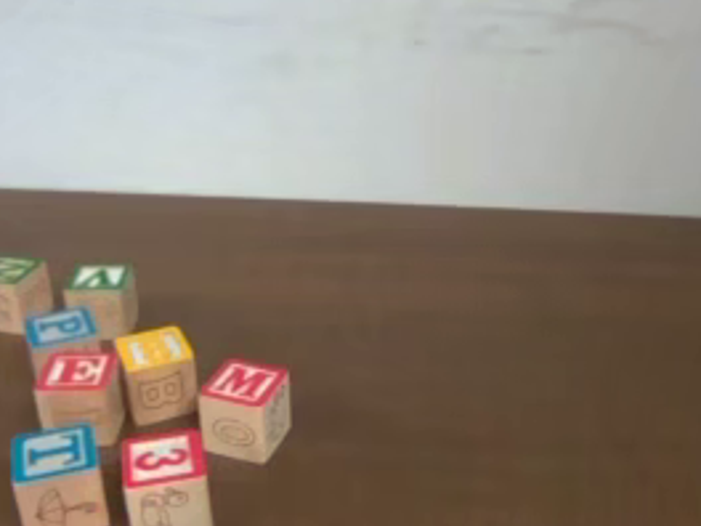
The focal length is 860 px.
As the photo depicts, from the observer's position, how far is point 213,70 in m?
0.605

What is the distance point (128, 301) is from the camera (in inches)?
18.33

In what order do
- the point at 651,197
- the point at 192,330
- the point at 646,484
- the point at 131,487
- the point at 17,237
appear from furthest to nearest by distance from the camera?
the point at 651,197
the point at 17,237
the point at 192,330
the point at 646,484
the point at 131,487

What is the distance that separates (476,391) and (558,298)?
11.6 centimetres

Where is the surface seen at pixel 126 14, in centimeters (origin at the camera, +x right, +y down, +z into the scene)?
(-14.8, -16.5, 59.3)

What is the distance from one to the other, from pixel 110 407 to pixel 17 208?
0.298m

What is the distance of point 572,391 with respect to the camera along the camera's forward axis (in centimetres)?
42.5

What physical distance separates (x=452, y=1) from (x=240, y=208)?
0.207 metres

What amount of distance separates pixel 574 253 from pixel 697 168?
12.3cm

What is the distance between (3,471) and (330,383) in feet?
0.501

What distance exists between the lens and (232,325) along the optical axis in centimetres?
48.3

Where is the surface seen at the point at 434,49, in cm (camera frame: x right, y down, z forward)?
(5.8, -14.4, 58.7)

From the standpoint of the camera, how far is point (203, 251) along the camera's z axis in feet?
1.864

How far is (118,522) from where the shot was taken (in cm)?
34.4

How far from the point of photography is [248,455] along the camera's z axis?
37.7cm

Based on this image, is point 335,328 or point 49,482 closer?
point 49,482

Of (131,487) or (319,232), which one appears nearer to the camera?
(131,487)

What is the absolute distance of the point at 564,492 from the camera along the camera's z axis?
35.7cm

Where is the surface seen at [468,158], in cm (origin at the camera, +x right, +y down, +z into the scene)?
(8.6, -7.5, 61.9)

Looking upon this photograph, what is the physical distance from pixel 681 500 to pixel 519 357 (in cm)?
12.3

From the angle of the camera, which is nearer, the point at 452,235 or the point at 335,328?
the point at 335,328

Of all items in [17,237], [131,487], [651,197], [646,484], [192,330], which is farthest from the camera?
[651,197]

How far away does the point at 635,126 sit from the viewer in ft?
1.965
